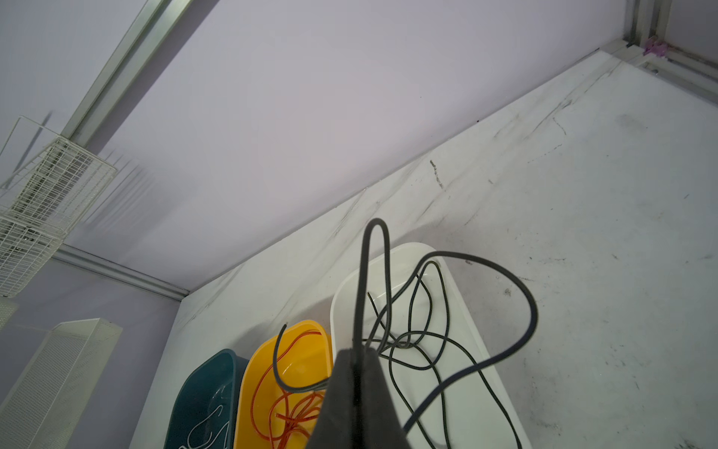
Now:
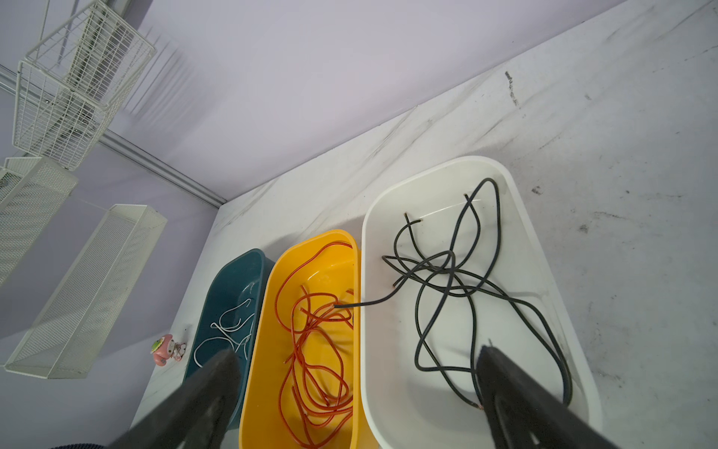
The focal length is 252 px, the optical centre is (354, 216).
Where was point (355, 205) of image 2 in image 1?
[323, 287]
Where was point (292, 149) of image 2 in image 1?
[257, 235]
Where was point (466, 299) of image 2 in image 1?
[431, 370]
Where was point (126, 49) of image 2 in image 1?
[82, 173]
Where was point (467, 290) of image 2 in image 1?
[431, 361]
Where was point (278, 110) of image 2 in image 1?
[240, 203]
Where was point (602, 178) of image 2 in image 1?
[512, 247]
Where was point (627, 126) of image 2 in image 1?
[520, 204]
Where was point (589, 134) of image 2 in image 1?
[496, 212]
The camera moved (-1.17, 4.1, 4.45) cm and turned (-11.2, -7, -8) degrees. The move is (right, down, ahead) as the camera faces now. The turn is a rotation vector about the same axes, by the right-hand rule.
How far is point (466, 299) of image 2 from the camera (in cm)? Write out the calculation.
Match in image 1: (431, 370)
Lens distortion: small, but non-square pixels can throw off triangulation
Estimated depth: about 26.2 cm
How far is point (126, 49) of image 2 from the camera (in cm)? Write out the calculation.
Match in image 1: (82, 173)
Lens distortion: small, but non-square pixels can throw off triangulation
Estimated depth: about 43.3 cm
